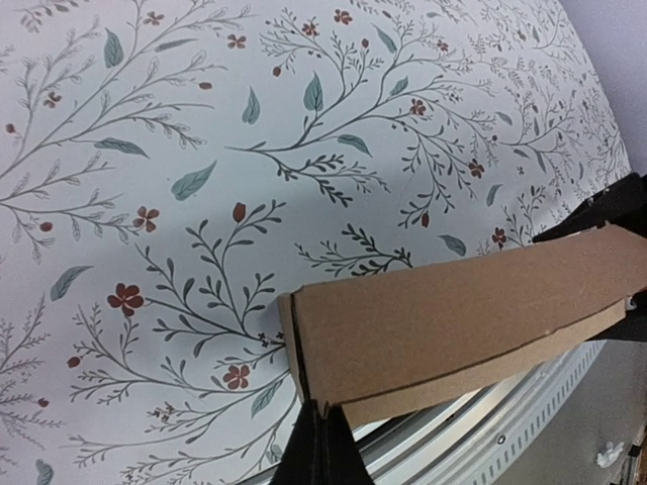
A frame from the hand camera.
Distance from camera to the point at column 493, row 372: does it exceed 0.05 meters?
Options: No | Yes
Yes
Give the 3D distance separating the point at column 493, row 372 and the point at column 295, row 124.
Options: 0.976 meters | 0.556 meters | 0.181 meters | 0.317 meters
0.181 meters
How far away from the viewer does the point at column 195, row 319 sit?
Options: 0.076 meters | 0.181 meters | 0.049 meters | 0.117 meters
0.181 meters
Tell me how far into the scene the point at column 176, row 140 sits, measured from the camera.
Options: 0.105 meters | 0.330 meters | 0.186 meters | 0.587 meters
0.186 meters
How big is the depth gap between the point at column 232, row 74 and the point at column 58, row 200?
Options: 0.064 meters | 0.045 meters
0.045 meters
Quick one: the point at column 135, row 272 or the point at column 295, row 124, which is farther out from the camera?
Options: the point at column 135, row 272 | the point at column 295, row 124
the point at column 295, row 124
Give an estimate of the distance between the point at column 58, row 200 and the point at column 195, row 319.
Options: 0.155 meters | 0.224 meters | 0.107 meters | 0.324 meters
0.107 meters
